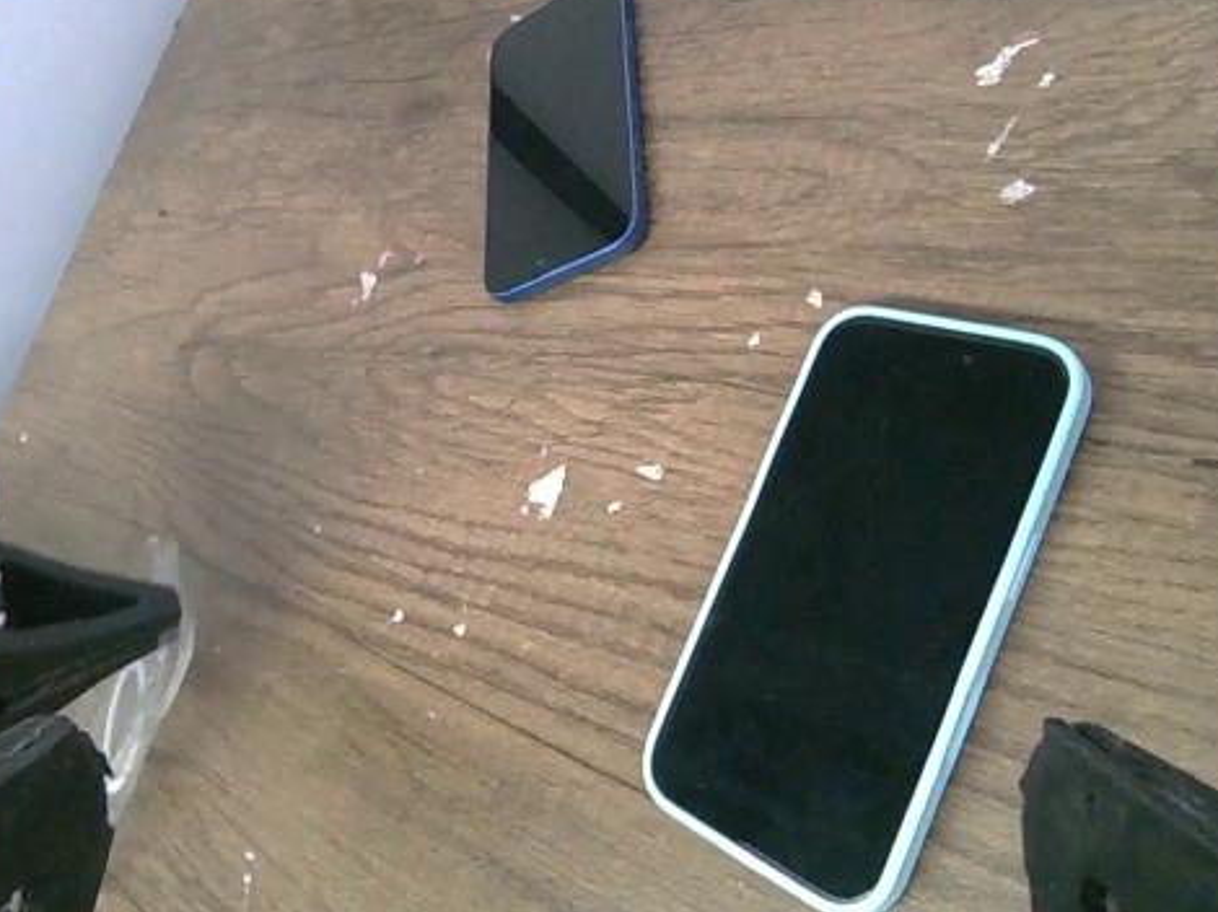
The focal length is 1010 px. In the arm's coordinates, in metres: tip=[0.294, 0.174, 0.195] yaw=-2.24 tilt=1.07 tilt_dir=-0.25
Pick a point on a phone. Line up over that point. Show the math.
Phone: at (815, 716)
Where the gripper would land: (1050, 880)
Gap right in the picture ≈ -0.045 m
Gap up in the picture ≈ 0.039 m
Picture right, in the arm's axes = (cos(yaw), sin(yaw)) = (cos(-2.24), sin(-2.24)) = (-0.620, -0.784)
Picture up, in the arm's axes = (-sin(yaw), cos(yaw)) = (0.784, -0.620)
Move = gap right × picture right + gap up × picture up = -0.045 × (-0.620, -0.784) + 0.039 × (0.784, -0.620) = (0.058, 0.011) m
Target = tip + move = (0.294, 0.174) + (0.058, 0.011) = (0.352, 0.185) m
Distance to move = √(0.058² + 0.011²) = 0.059 m
Already lined up (within 0.02 m)? 0.059 ≥ 0.02, so no
